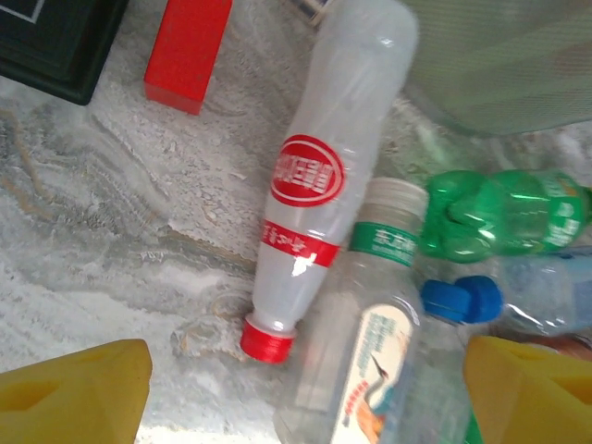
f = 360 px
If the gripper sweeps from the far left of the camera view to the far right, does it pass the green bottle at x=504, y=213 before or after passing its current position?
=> after
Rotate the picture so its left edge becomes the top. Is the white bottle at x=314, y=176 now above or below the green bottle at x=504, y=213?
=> above
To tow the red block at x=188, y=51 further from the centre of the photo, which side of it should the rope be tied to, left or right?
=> left
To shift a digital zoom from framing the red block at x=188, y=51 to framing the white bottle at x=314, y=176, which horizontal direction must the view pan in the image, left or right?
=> right
